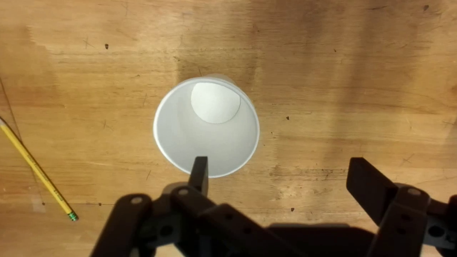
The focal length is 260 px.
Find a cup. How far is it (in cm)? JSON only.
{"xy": [207, 126], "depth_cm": 31.9}
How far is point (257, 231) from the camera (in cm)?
8.4
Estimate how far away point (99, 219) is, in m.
0.408
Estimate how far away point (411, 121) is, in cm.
33.1
